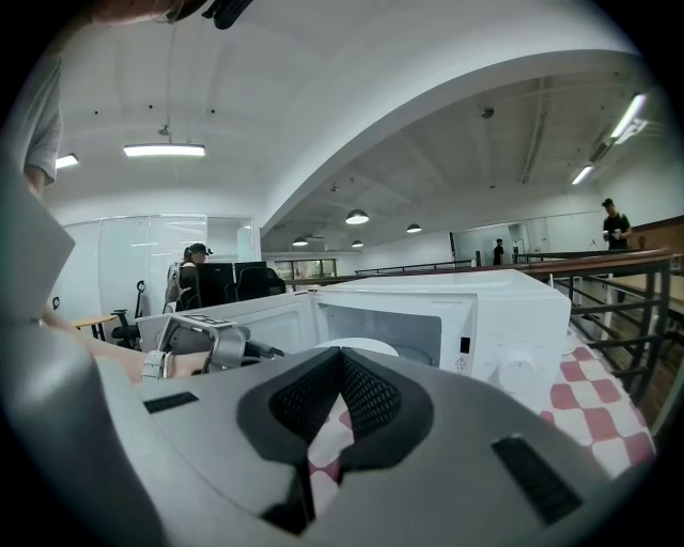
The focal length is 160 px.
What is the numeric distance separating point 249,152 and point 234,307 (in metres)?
3.764

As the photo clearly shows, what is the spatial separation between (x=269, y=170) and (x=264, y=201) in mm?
641

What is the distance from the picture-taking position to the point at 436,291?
193 millimetres

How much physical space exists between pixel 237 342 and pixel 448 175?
18.847 ft

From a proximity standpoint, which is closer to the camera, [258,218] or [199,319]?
[199,319]

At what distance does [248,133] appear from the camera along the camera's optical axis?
208.7cm

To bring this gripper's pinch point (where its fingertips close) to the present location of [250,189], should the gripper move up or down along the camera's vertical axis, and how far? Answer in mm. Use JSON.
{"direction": "up", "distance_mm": 1791}

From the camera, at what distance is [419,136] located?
8.339 feet

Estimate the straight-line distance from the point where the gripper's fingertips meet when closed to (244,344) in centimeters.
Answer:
9.3

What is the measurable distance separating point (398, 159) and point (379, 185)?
1.085 meters

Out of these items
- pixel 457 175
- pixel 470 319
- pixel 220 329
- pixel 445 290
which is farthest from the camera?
pixel 457 175

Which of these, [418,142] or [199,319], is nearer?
[199,319]

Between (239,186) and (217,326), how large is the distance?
150.10 inches

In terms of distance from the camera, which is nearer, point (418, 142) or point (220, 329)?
point (220, 329)

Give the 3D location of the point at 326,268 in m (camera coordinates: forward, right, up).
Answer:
(7.135, -0.759, 0.118)

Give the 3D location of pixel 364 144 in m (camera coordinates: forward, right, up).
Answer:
(1.201, 0.188, 1.114)

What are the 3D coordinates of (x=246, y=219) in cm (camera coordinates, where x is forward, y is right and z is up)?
(293.6, -199.0, 106.2)

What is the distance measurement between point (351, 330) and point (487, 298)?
0.407 m

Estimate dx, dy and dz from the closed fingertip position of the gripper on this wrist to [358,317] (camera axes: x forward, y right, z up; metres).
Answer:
(0.411, 0.056, -0.100)

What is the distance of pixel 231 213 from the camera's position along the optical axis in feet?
8.984

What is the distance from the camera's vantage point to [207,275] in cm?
114.1

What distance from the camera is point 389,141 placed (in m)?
2.742

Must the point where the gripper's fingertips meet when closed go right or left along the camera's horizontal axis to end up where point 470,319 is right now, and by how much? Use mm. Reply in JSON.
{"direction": "right", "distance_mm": 159}

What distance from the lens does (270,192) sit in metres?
2.735

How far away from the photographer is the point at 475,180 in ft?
12.749

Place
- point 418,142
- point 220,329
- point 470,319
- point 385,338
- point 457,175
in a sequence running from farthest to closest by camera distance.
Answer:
1. point 457,175
2. point 418,142
3. point 385,338
4. point 470,319
5. point 220,329

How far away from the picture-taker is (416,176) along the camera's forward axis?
159.86 inches
